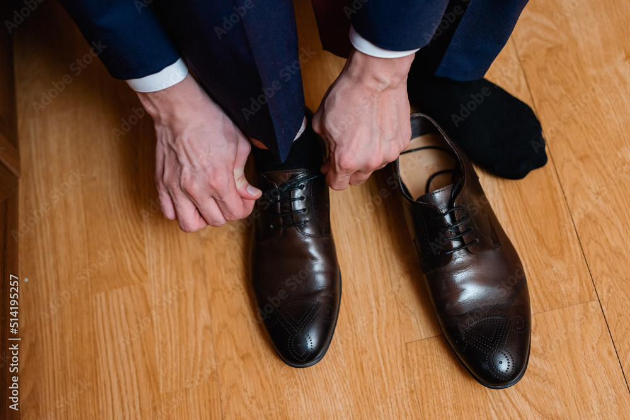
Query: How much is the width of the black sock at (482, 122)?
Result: About 9.7 centimeters, judging by the image.
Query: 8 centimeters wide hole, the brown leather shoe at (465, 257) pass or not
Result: No.
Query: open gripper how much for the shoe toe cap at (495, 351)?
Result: Maybe 8.2 centimeters.
